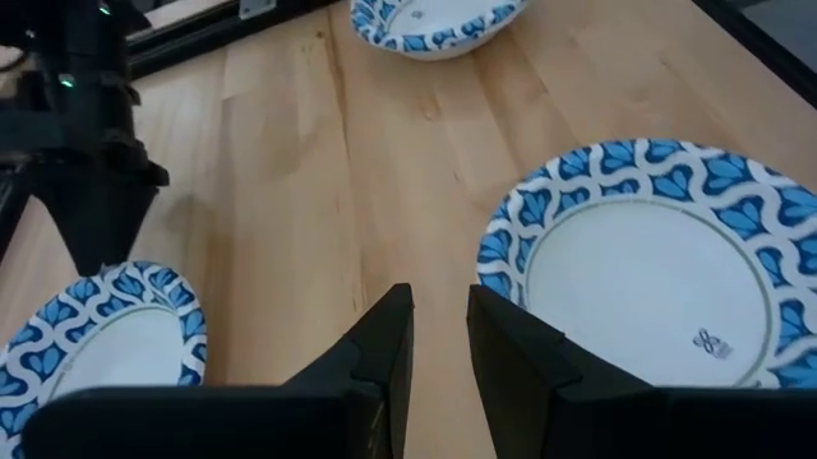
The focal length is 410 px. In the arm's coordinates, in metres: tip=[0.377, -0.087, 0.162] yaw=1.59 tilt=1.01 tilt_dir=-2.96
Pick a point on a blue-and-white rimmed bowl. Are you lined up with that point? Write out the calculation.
Blue-and-white rimmed bowl: at (115, 333)
Where the gripper would land if it went straight down: (503, 427)
Error right in the picture ≈ -0.293 m
Error up in the picture ≈ 0.081 m
Picture right, in the arm's axes = (cos(yaw), sin(yaw)) = (cos(1.59), sin(1.59)) = (-0.019, 1.000)
Picture up, in the arm's axes = (-sin(yaw), cos(yaw)) = (-1.000, -0.019)
Move = error right × picture right + error up × picture up = -0.293 × (-0.019, 1.000) + 0.081 × (-1.000, -0.019) = (-0.075, -0.295) m
Goal = tip + move = (0.377, -0.087) + (-0.075, -0.295) = (0.302, -0.382) m
Length of the move = √((-0.075)² + (-0.295)²) = 0.304 m
Lined up (within 0.02 m)? 0.304 ≥ 0.02, so no
